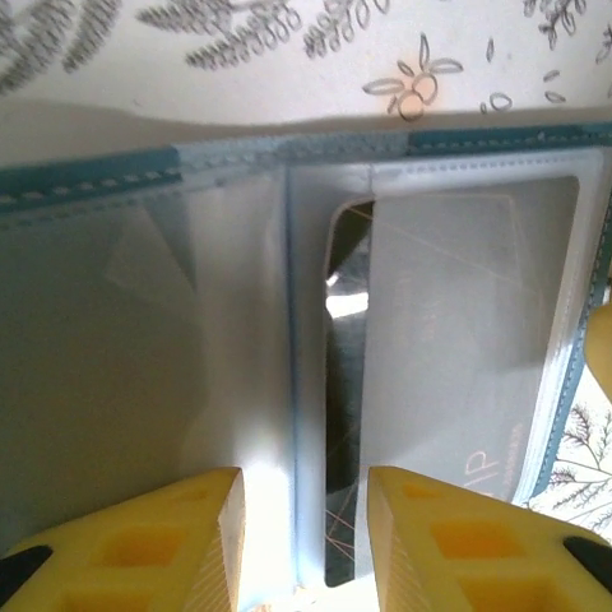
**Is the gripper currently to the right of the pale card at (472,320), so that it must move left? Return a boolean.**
false

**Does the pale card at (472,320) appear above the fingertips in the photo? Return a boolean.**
True.

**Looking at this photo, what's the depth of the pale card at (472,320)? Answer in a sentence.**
The photo places the pale card at (472,320) at a depth of 96 millimeters.

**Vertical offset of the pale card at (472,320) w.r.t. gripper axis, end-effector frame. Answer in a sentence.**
From the hand camera's perspective, the pale card at (472,320) is offset from the gripper centerline by 28 millimeters up.

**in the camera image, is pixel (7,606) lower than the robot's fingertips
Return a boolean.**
True.

